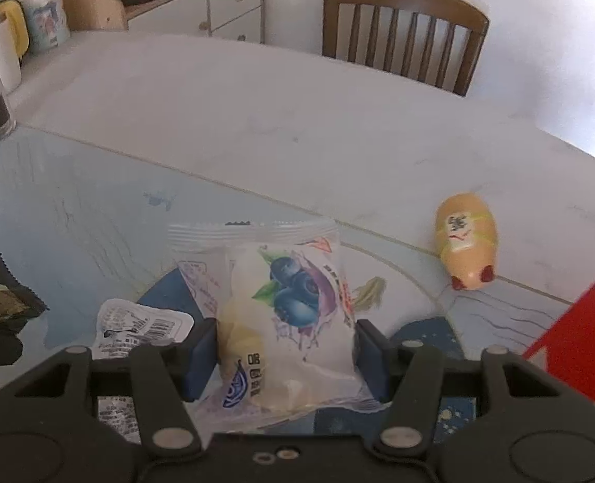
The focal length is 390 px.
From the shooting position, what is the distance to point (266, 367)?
11.6 centimetres

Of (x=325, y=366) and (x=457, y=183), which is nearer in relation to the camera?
(x=325, y=366)

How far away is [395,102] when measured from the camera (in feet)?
1.484

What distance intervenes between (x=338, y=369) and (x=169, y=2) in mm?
868

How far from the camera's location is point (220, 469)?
0.049 meters

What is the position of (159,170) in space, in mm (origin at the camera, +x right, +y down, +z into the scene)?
(-133, -69, 353)

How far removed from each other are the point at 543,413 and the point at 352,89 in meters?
0.471

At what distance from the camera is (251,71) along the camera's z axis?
1.606ft

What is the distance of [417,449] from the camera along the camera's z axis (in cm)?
5.2

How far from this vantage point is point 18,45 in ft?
1.652

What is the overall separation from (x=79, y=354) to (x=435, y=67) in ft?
3.775

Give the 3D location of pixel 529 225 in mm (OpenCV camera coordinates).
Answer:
(227, -15, 330)

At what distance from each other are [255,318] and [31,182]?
13.96 inches

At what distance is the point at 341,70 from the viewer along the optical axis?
0.501m

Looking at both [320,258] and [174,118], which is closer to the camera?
[320,258]

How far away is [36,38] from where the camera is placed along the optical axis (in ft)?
1.814

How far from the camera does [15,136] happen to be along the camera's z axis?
394mm

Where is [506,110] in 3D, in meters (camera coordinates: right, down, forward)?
(0.649, -0.402, 1.021)

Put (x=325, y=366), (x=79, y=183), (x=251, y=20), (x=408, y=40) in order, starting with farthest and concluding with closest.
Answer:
(x=251, y=20), (x=408, y=40), (x=79, y=183), (x=325, y=366)

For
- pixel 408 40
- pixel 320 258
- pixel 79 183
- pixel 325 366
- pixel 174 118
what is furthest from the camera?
pixel 408 40

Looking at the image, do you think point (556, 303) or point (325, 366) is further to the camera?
point (556, 303)

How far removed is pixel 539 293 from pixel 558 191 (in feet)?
0.533

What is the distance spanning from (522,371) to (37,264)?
13.30 inches
